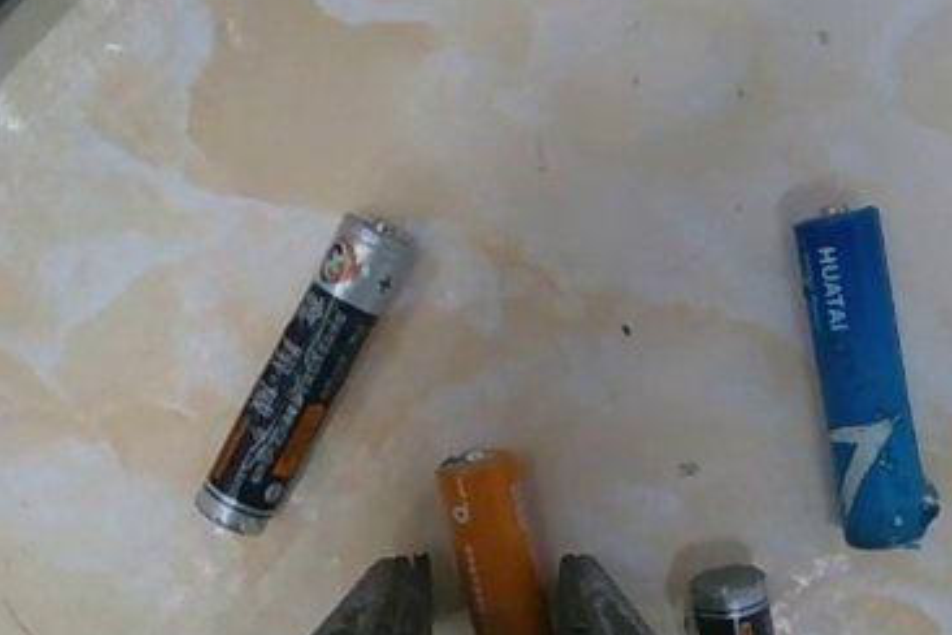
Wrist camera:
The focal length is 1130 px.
Would the blue battery near (888, 500) make it through a 2.6 cm-wide passage? (Y/N)
Y.
Work out how far the orange cylindrical battery near (482, 474) is from the camera's viewpoint. Report lengths in cm. Just the number.
14.1
real length of the blue battery near (888, 500) (cm)? Just the number.
4.2
Can you tell how far the blue battery near (888, 500) is from the camera (cm)? Just the number.
14.0
